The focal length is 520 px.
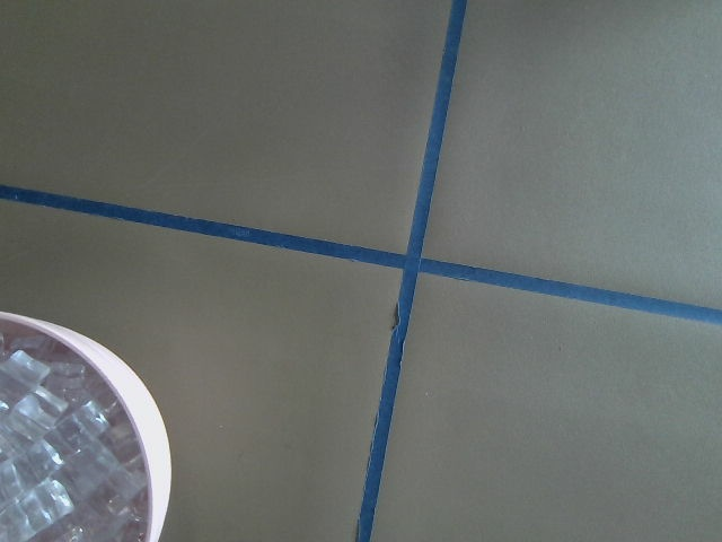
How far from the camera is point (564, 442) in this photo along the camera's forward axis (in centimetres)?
35.4

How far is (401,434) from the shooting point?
0.358 metres

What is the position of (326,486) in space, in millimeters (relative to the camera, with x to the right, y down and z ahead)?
(-25, 149, 359)

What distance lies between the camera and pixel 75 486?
30.1cm

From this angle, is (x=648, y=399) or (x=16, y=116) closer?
(x=648, y=399)

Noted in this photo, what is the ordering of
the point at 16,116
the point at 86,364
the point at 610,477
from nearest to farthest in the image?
1. the point at 86,364
2. the point at 610,477
3. the point at 16,116

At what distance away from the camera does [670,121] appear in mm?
360

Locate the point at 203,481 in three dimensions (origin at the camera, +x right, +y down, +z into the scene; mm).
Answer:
(-110, 147, 362)

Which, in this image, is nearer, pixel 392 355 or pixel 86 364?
pixel 86 364

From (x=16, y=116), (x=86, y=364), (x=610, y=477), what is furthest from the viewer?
(x=16, y=116)

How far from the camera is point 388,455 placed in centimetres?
35.8

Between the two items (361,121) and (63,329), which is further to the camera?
(361,121)

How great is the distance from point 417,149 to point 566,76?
11.5 centimetres

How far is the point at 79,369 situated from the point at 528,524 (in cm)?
30.7

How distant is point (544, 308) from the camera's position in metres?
0.358

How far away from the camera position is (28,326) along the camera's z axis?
30.1cm

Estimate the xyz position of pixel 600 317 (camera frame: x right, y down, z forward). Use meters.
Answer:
(0.163, 0.033, 0.357)

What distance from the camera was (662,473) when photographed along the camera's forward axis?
351 millimetres

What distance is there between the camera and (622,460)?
0.352 metres

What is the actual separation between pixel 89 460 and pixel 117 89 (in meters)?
0.252

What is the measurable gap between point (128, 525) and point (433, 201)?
0.278 meters

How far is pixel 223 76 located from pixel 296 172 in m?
0.087

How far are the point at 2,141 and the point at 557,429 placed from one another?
443 mm
